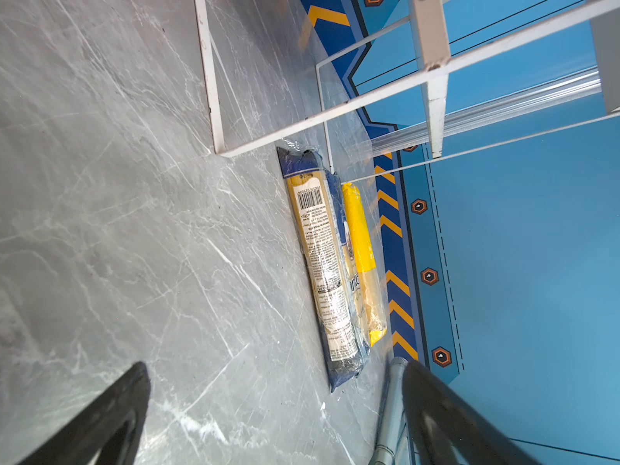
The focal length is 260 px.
[request] depth check: pixel x=478, y=382 vs pixel x=243, y=323, which is farther
[reply] Pixel x=478, y=382.
[request] For pixel x=402, y=128 and pixel x=305, y=189, which is farther from the camera?
[reply] Pixel x=402, y=128.
[request] What's the 3D distance pixel x=243, y=323 to pixel x=305, y=189?
[reply] 0.157 metres.
